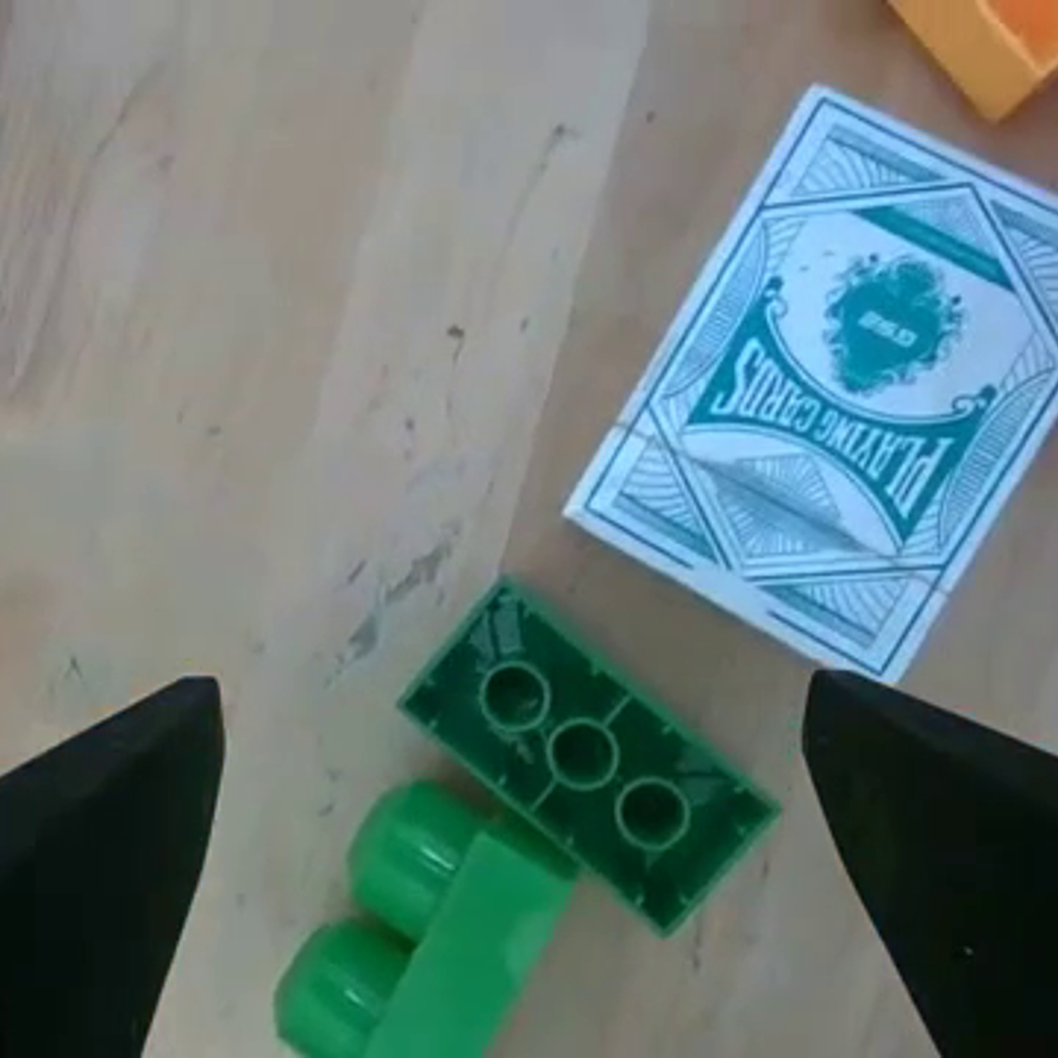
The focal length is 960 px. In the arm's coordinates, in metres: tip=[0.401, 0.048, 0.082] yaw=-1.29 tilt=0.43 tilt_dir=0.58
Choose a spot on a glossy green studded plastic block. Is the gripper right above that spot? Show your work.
Glossy green studded plastic block: at (586, 753)
Where the gripper would land: (524, 665)
Error right in the picture: about 0.011 m
Error up in the picture: about -0.016 m
Picture right, in the arm's axes = (cos(yaw), sin(yaw)) = (cos(-1.29), sin(-1.29)) = (0.277, -0.961)
Picture up, in the arm's axes = (-sin(yaw), cos(yaw)) = (0.961, 0.277)
Move = error right * picture right + error up * picture up = 0.011 * (0.277, -0.961) + (-0.016) * (0.961, 0.277) = (-0.012, -0.015) m
Target = tip + move = (0.401, 0.048) + (-0.012, -0.015) = (0.389, 0.033) m
Length of the move = sqrt((-0.012)^2 + (-0.015)^2) = 0.019 m
Lined up (within 0.02 m)? 0.019 < 0.02, so yes
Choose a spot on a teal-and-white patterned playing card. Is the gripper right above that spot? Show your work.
Teal-and-white patterned playing card: at (868, 377)
Where the gripper would land: (524, 665)
Error right in the picture: about 0.062 m
Error up in the picture: about 0.051 m
Picture right, in the arm's axes = (cos(yaw), sin(yaw)) = (cos(-1.29), sin(-1.29)) = (0.277, -0.961)
Picture up, in the arm's axes = (-sin(yaw), cos(yaw)) = (0.961, 0.277)
Move = error right * picture right + error up * picture up = 0.062 * (0.277, -0.961) + 0.051 * (0.961, 0.277) = (0.066, -0.045) m
Target = tip + move = (0.401, 0.048) + (0.066, -0.045) = (0.467, 0.003) m
Length of the move = sqrt(0.066^2 + (-0.045)^2) = 0.080 m
Lined up (within 0.02 m)? 0.080 >= 0.02, so no
